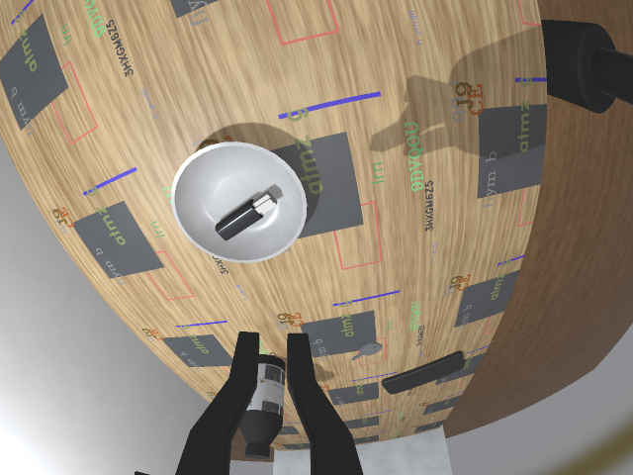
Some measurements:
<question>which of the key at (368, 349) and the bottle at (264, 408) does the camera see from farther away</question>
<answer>the key</answer>
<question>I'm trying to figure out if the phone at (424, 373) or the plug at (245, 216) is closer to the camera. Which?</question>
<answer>the plug</answer>
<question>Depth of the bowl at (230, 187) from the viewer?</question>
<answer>21 cm</answer>
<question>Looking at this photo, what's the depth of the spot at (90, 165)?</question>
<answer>19 cm</answer>
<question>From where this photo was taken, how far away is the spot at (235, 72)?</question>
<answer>16 cm</answer>
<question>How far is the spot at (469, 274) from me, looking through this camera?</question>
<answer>29 cm</answer>
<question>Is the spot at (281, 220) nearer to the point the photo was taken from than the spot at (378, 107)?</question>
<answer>no</answer>
